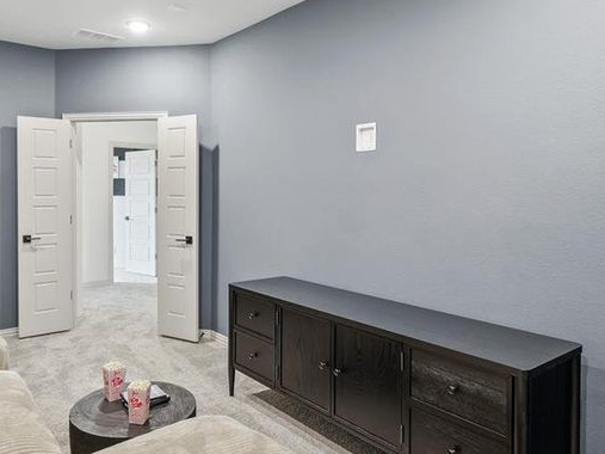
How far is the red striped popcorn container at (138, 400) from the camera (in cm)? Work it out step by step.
Endpoints: (139, 379), (137, 425)
Physical span ≈ 19.0 cm
Span in the image = √((139 - 137)² + (425 - 379)²) = 46 px
Focal length ≈ 500 px
Distance from the camera = focal length · physical span / span in the image = 500 · 19.0 / 46 = 206.5 cm
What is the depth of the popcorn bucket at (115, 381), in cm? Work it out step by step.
Endpoints: (113, 361), (113, 401)
Physical span ≈ 18.5 cm
Span in the image = 401 - 361 = 40 px
Distance from the camera = focal length · physical span / span in the image = 500 · 18.5 / 40 = 231.2 cm
